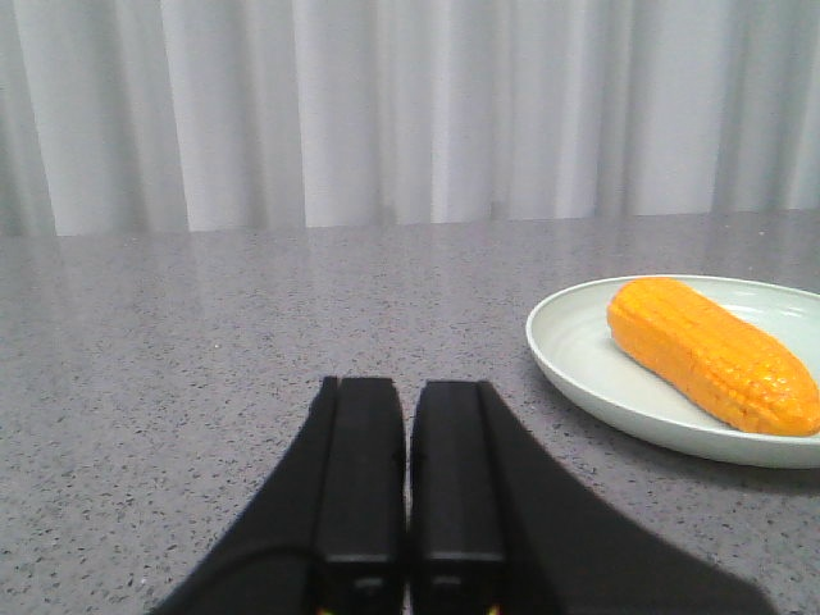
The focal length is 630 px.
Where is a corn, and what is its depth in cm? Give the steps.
Location: (719, 359)
Edges: (693, 401), (742, 320)
Size in the image = √((742 - 693)² + (401 - 320)²) = 95 px
Physical size ≈ 4.6 cm
Distance from the camera = focal length · physical size / size in the image = 630 · 4.6 / 95 = 30.5 cm
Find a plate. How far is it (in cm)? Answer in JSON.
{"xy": [577, 352], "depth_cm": 36.6}
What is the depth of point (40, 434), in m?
0.32
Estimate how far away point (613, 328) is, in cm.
36.1
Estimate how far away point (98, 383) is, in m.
0.37
